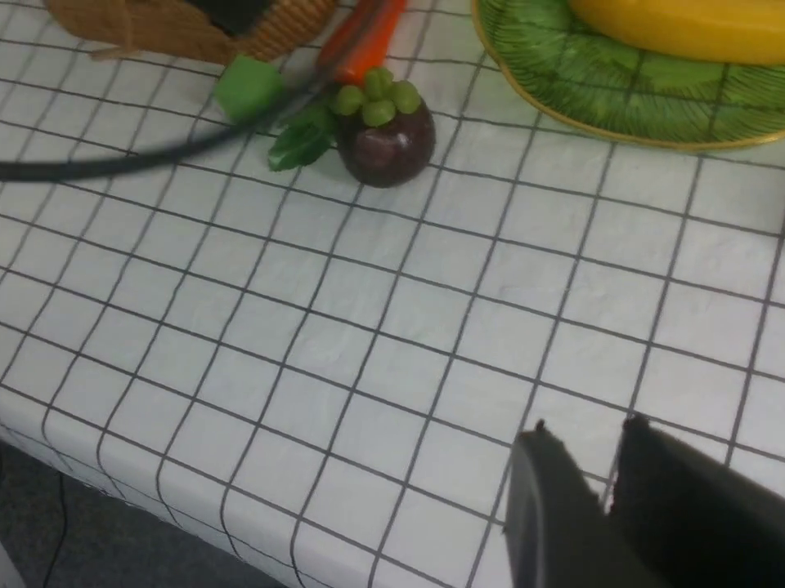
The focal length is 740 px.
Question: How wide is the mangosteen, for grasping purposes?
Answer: around 5.9cm

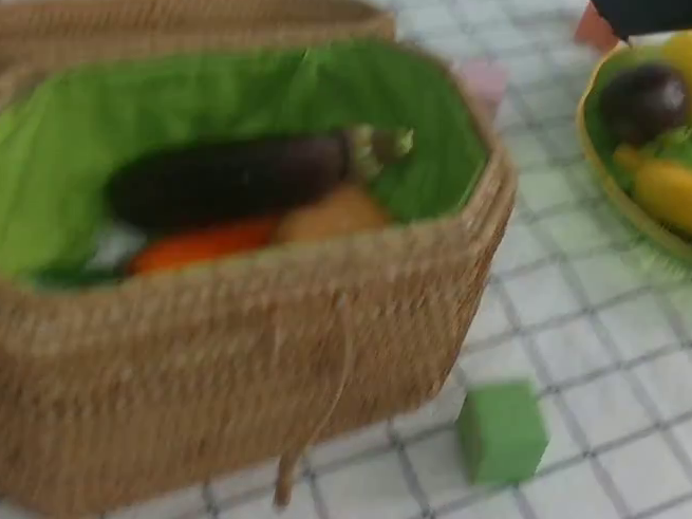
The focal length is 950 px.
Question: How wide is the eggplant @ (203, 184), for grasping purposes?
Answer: around 4.2cm

